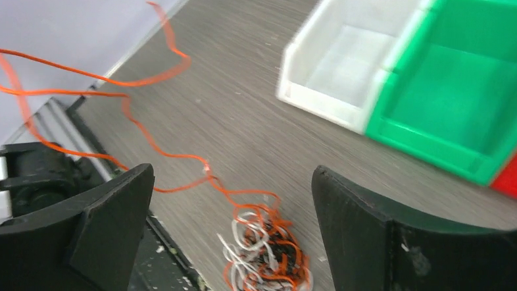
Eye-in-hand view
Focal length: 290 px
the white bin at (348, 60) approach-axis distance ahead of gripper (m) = 0.26
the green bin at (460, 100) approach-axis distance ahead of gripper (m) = 0.16
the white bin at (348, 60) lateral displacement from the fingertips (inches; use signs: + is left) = -7
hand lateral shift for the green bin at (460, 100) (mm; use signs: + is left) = -270
